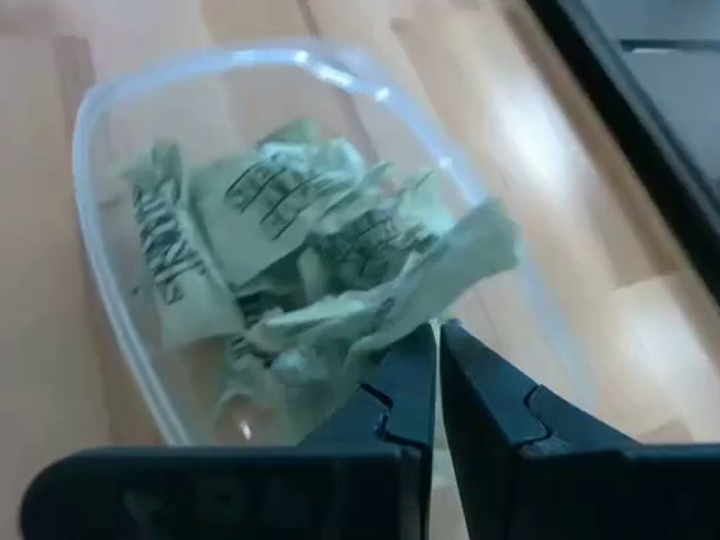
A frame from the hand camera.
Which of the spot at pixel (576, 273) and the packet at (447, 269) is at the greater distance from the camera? spot at pixel (576, 273)
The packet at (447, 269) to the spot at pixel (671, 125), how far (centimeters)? 19.5
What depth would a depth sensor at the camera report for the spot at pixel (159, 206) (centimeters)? 12.6
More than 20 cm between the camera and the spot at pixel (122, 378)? no
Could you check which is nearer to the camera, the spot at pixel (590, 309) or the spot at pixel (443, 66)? spot at pixel (590, 309)
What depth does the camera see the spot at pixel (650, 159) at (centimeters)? 22.6
